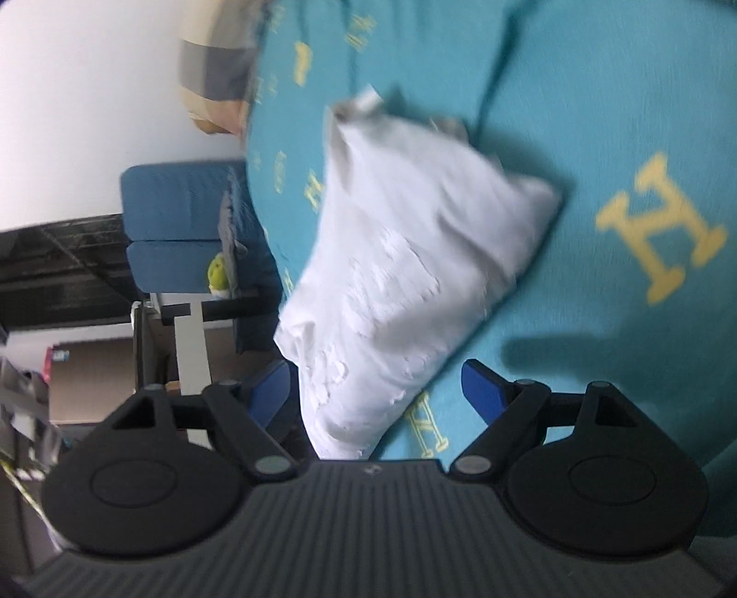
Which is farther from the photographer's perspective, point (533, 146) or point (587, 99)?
point (533, 146)

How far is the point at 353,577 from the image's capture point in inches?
1.29

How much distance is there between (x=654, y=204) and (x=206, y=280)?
5.480ft

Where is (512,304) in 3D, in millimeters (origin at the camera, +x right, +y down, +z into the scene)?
(69, 11, 164)

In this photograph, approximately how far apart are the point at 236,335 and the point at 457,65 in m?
1.385

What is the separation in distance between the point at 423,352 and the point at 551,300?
0.070 metres

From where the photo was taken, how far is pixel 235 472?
0.051m

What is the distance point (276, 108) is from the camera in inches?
22.26

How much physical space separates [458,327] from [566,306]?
0.054 m

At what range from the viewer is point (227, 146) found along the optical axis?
3.977 ft

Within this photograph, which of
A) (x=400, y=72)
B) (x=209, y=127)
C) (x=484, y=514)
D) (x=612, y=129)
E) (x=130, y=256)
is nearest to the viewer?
(x=484, y=514)

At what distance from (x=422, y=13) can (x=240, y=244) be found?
1.013 meters

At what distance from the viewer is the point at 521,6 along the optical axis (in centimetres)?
12.9

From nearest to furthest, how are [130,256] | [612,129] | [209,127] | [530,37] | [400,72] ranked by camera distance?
[612,129]
[530,37]
[400,72]
[209,127]
[130,256]

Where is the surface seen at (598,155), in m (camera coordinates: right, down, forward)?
(0.094, -0.054, 0.115)

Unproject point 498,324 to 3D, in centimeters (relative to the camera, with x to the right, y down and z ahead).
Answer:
(6.4, 2.1, 17.2)

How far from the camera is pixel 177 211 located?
1.235 m

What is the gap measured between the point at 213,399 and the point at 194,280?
1613 mm

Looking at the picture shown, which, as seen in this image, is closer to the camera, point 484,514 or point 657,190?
point 484,514

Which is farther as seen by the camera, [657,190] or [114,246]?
[114,246]

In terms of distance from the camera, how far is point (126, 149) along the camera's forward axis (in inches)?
38.94

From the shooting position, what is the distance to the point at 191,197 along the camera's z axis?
1232 millimetres

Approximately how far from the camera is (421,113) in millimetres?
208
